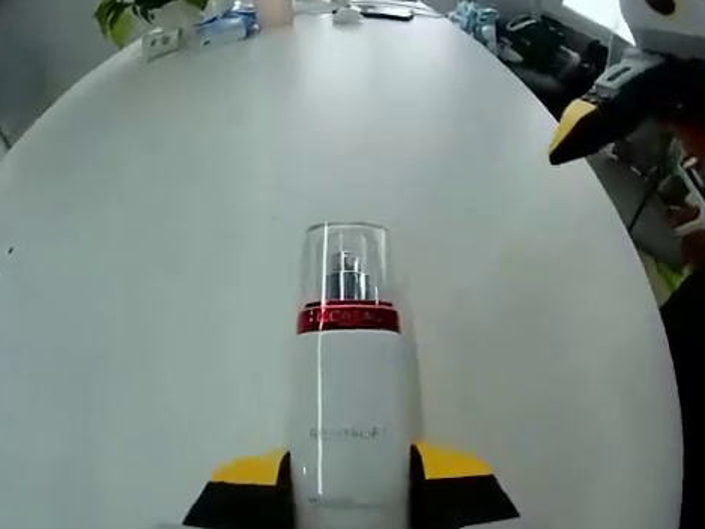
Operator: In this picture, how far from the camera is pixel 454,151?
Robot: ~22.1 centimetres.
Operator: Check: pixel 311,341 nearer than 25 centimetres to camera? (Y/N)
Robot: Y.
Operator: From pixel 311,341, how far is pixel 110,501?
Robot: ~14.0 centimetres.
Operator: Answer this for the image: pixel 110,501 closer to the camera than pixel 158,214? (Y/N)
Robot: Y.
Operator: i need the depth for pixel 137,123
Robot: ~28.2 centimetres.
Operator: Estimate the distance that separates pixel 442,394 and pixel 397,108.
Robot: ~23.5 centimetres.
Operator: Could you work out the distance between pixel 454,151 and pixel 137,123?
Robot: ~33.9 centimetres.
